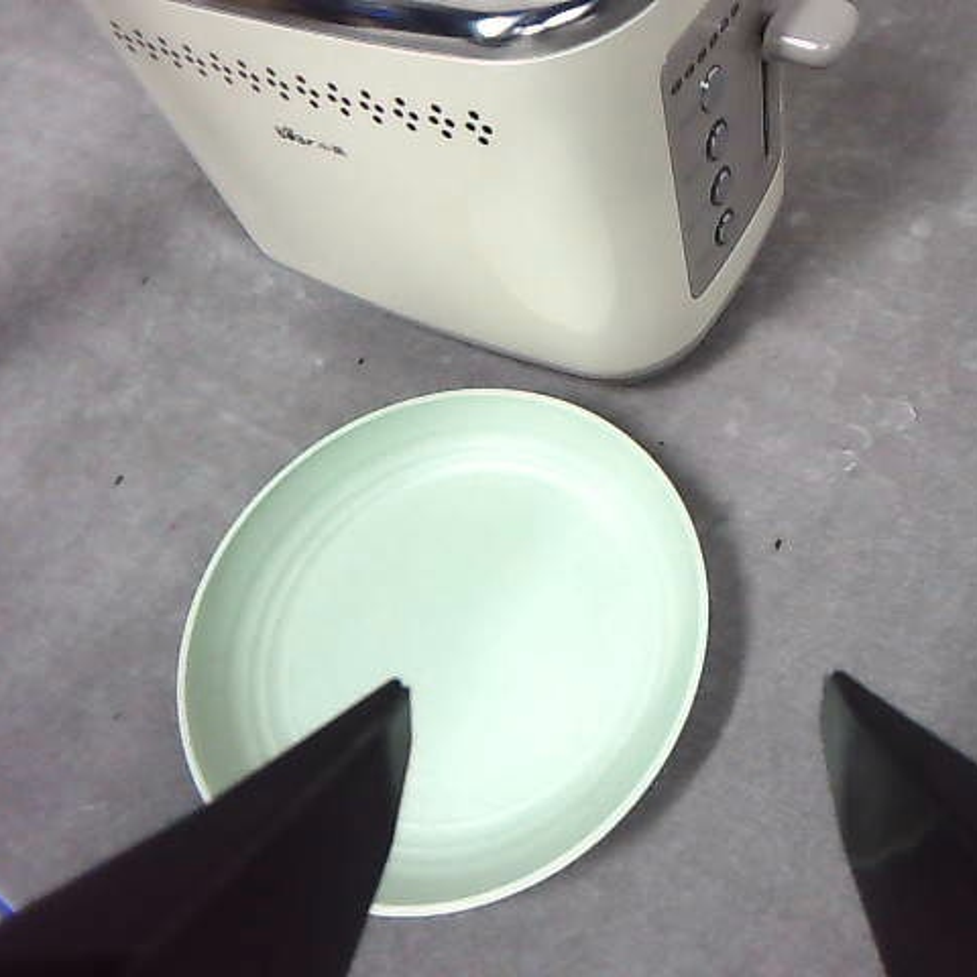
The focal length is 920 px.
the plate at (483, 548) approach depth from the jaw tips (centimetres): 23.6
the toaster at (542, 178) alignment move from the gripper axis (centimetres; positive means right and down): [-2.4, -5.8]
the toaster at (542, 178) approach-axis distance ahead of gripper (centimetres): 20.5
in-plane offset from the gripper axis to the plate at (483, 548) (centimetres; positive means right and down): [-5.4, 8.8]
